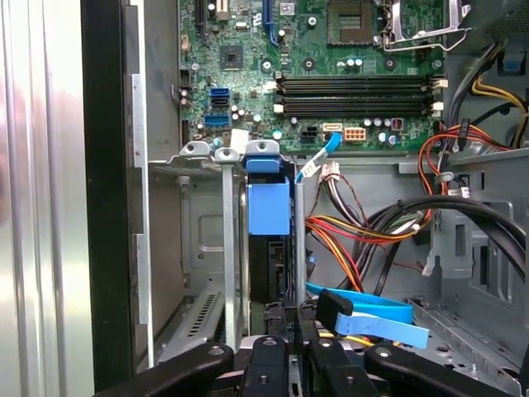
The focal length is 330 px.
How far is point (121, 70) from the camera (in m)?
0.15
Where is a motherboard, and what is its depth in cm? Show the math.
Pixel: (291, 72)
Edge pixels: (179, 76), (437, 76)
Span in pixels = 437 - 179 = 258 px
Physical span ~ 23.7 cm
Distance = focal length * physical span / span in pixels = 330 * 23.7 / 258 = 30.3 cm
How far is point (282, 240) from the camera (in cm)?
17.4
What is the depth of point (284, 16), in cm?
30.6
